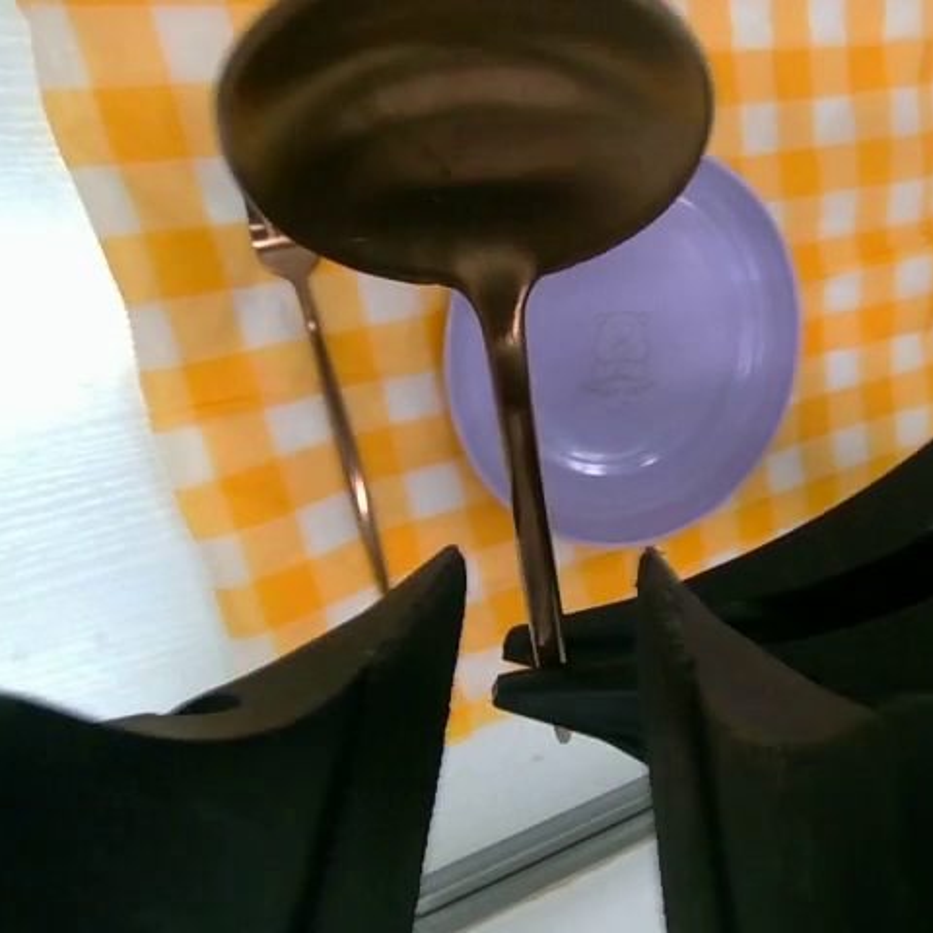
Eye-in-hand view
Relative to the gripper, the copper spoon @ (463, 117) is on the left.
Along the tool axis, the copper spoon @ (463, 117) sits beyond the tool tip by 0.053m.
